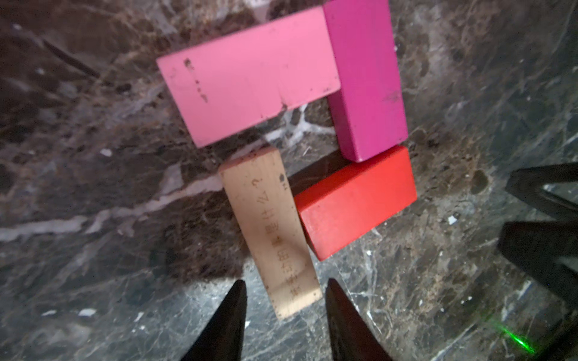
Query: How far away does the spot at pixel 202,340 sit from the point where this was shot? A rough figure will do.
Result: 6 centimeters
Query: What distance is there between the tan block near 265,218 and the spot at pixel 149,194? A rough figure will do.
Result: 5 centimeters
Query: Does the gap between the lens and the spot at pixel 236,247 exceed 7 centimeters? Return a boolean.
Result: true
